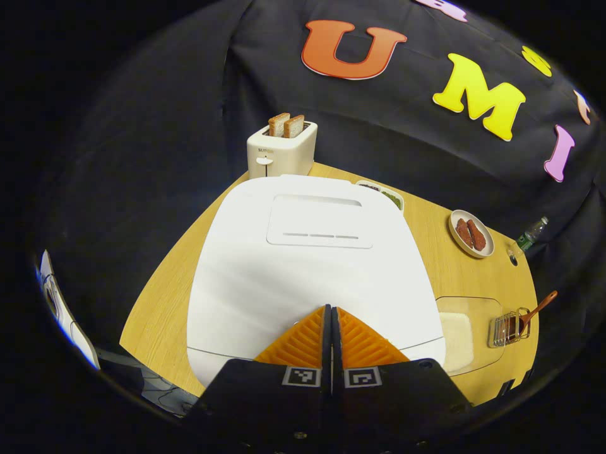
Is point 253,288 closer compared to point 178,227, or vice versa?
point 253,288

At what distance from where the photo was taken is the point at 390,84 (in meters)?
0.42

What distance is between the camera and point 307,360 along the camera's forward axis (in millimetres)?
82

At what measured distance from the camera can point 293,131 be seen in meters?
0.42

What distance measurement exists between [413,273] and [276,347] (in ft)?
0.49

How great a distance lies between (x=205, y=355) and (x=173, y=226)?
748mm

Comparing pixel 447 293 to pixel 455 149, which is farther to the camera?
pixel 455 149

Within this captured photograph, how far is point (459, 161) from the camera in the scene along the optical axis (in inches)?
19.84

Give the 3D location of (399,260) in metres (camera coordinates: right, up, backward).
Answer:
(0.097, -0.039, -0.185)

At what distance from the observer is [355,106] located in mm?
509

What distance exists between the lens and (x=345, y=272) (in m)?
0.18

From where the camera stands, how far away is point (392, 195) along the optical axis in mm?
540

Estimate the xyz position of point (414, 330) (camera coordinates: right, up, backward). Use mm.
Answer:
(90, -102, -130)

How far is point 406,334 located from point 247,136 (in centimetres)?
81.3

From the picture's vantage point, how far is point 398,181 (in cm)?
64.7

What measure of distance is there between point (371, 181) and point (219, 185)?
1.986ft

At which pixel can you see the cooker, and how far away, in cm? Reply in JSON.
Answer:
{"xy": [313, 264], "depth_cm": 18.1}

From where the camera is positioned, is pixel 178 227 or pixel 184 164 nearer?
pixel 184 164
